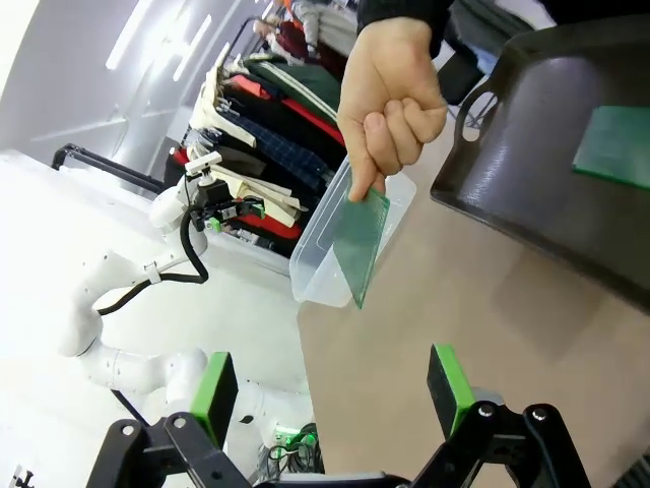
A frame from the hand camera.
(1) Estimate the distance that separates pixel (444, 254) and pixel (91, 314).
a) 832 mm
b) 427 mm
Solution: a) 832 mm
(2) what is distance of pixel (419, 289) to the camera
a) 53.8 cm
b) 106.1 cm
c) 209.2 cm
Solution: a) 53.8 cm
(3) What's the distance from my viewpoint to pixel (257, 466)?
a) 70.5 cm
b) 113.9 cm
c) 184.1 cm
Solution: b) 113.9 cm
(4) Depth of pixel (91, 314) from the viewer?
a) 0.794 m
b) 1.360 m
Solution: a) 0.794 m
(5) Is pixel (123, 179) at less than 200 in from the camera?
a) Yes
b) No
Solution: a) Yes
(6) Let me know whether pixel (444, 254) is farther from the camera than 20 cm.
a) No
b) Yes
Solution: b) Yes
